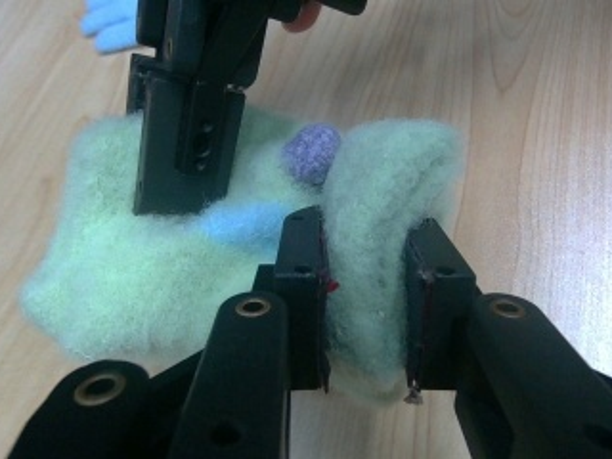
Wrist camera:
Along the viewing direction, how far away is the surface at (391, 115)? It's roughly 18.5 cm from the lens.
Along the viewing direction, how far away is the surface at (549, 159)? It's roughly 15.6 cm from the lens.
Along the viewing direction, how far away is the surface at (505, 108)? It's roughly 17.1 cm from the lens.
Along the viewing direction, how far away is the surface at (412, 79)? It's roughly 19.1 cm from the lens.
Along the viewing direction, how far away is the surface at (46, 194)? It's roughly 22.5 cm from the lens.
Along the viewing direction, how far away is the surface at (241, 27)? It's roughly 9.1 cm from the lens.
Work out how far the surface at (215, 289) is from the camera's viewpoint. Around 8.9 cm.
